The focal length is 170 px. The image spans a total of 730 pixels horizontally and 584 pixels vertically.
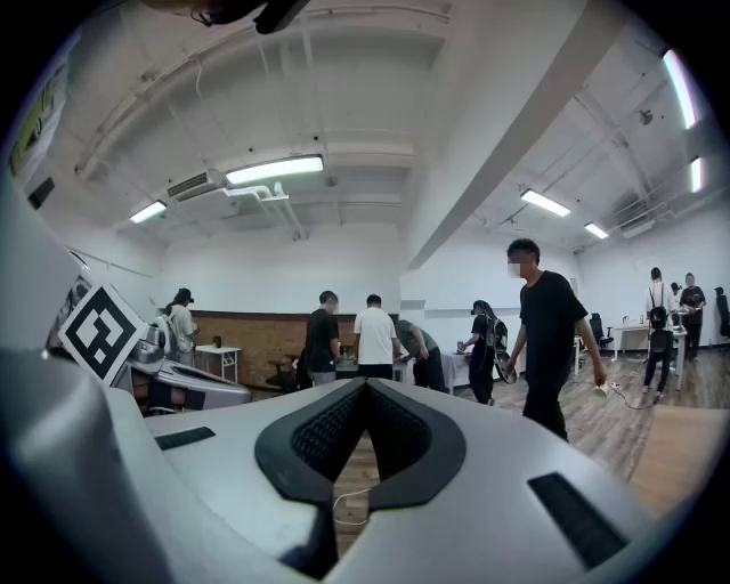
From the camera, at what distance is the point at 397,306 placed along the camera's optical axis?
2834 millimetres

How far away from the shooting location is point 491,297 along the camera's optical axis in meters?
3.06

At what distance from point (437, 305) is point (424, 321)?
0.36m

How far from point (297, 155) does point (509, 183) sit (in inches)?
122.72

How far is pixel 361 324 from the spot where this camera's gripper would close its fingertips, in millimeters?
1780

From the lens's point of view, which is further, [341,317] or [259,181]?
[341,317]

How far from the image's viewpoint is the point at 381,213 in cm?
291.0

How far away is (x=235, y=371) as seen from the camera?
7.452 ft

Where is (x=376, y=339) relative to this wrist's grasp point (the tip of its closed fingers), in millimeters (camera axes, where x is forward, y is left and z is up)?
(1666, -119, -429)

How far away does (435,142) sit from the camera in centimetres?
134.1

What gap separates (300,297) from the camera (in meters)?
2.71

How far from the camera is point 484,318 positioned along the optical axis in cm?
196.3

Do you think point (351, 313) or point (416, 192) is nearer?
point (416, 192)

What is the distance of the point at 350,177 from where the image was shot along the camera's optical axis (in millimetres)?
2185

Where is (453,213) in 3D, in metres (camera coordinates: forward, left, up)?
(1.356, -0.774, 0.709)

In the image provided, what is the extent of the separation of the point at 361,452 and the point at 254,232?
12.174ft

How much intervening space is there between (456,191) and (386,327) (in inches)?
57.68

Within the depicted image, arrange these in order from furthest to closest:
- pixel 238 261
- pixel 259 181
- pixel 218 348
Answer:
pixel 238 261, pixel 218 348, pixel 259 181

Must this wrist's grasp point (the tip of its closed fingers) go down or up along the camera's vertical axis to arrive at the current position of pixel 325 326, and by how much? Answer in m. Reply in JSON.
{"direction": "down", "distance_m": 0.290}

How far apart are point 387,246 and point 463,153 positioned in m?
2.08

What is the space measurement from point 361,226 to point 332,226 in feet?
1.72

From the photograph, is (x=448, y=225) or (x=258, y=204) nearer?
(x=448, y=225)

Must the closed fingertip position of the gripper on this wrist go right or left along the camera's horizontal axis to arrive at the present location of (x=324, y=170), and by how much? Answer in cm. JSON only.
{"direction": "left", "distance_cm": 53.5}

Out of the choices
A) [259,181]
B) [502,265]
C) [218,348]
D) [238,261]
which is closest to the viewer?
[259,181]

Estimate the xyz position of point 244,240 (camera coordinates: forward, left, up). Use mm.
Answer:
(2790, 2300, 1012)

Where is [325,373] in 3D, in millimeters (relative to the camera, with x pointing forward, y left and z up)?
(1640, 414, -817)

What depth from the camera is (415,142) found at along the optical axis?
5.511 ft
